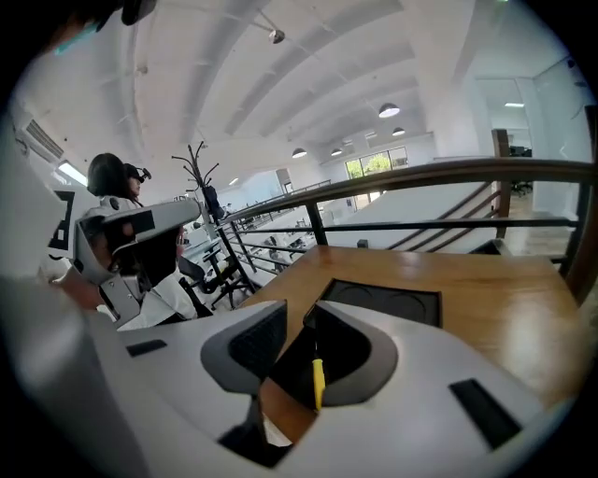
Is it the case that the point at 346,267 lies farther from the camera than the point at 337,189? nope
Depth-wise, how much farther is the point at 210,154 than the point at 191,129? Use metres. 1.36
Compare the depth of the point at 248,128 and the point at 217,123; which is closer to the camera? point at 217,123
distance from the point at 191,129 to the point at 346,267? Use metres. 5.29
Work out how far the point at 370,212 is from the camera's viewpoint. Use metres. 2.22
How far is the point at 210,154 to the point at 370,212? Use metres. 5.61
